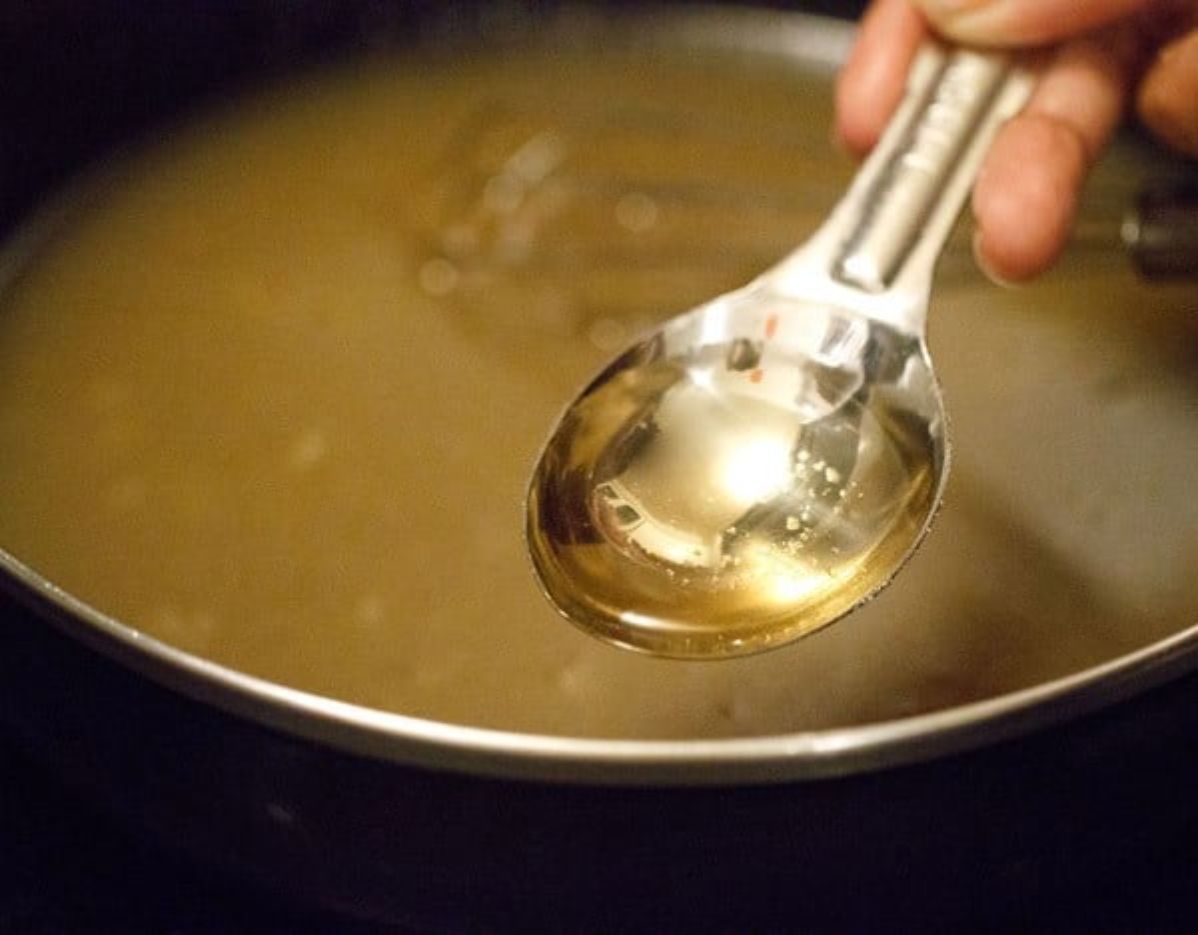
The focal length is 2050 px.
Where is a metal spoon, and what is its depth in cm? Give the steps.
Location: (773, 412)
Edge pixels: (611, 640), (1019, 70)
Apparent size = √((1019 − 611)² + (640 − 70)²) = 701 px
True size ≈ 6.8 cm
Distance = focal length × true size ÷ apparent size = 2050 × 6.8 ÷ 701 = 19.9 cm
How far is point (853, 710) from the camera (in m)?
0.204
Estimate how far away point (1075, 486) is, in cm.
23.1
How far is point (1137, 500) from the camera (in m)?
0.229
